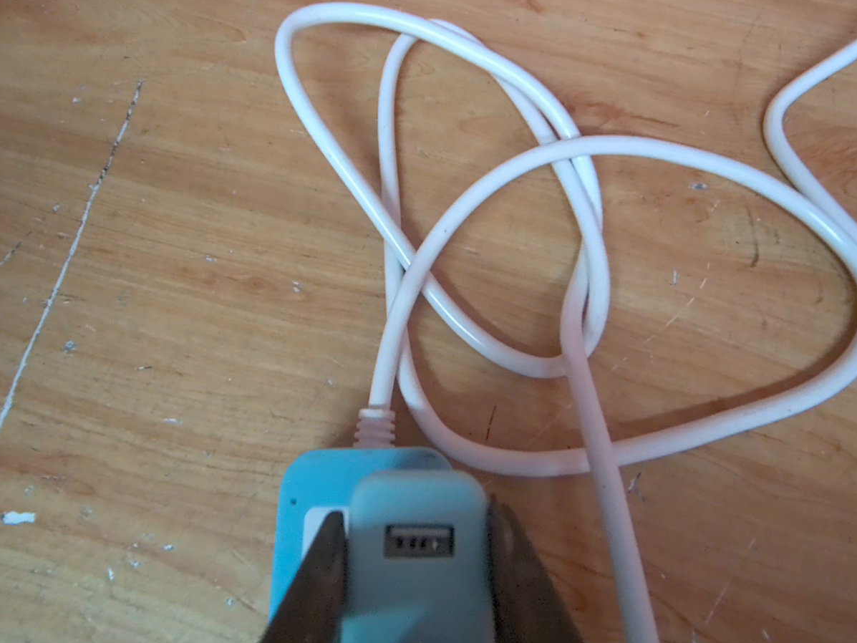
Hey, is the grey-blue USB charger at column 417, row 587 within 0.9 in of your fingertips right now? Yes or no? Yes.
